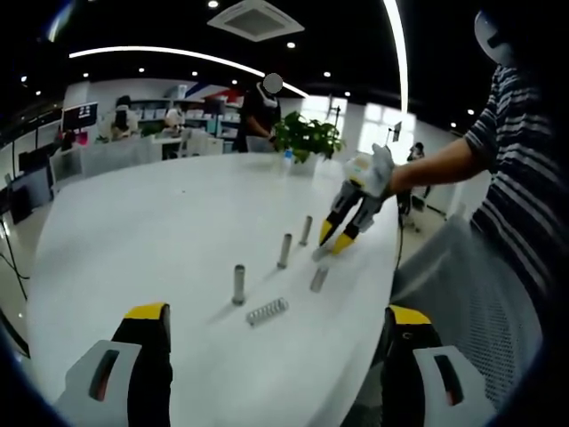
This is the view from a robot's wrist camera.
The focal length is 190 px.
Point (189,252) is how far from the camera (centimetres)? Digits only.
Answer: 29
Could you check which is nearer to the camera, the pins seen at (285,251) or point (198,137)?
Answer: pins seen at (285,251)
What's the distance between point (172,255) and the pins seen at (285,251) (centimetres)? Digits only.
Answer: 18
Can you tell me whether point (264,171) or point (172,255) is closer to the camera?
Answer: point (172,255)
What's the depth of point (203,133) in this frame (centimetres)? Digits only.
Answer: 242
Tell me how far it is between point (435,172) and point (264,171). I need it in centimetres. Digits only.
Answer: 76
What depth does the camera see point (435,172) at (centimetres)? Digits only.
Answer: 28
distance from camera to point (340,283) (centimetres)? Digits only.
Answer: 28
